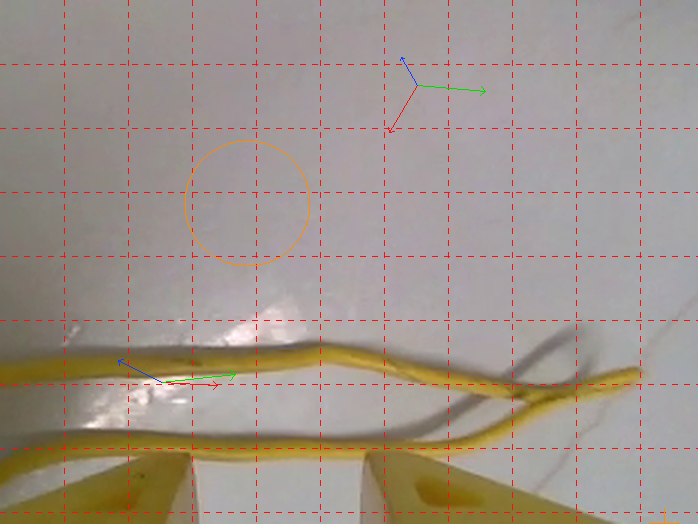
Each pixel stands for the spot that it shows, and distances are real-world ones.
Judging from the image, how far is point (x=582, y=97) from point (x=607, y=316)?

45 millimetres.

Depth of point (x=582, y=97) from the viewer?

173 millimetres.

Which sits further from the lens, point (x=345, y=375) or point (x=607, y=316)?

Point (x=607, y=316).

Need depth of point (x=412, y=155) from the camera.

145 millimetres.

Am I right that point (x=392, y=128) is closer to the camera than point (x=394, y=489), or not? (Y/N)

N.

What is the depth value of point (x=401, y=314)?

148 millimetres.

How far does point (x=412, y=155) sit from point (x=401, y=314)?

26 millimetres.

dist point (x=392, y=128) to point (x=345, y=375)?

40 millimetres.

